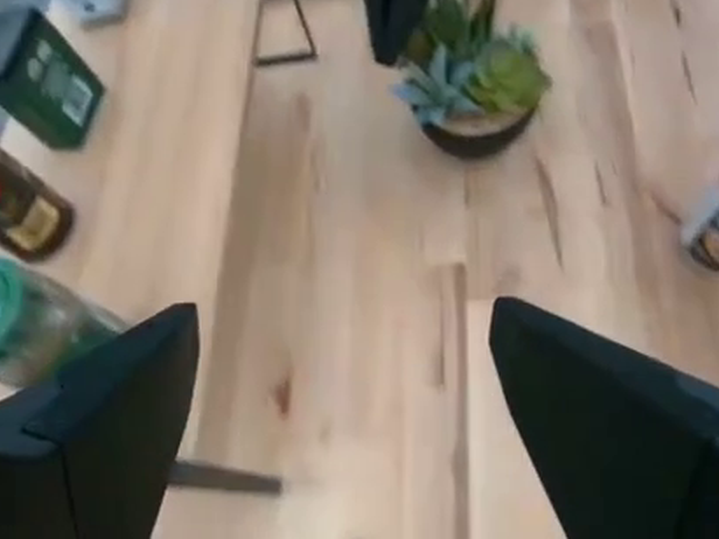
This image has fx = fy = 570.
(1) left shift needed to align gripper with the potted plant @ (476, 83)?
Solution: No
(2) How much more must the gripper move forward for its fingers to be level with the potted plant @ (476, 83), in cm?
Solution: 33.7 centimeters
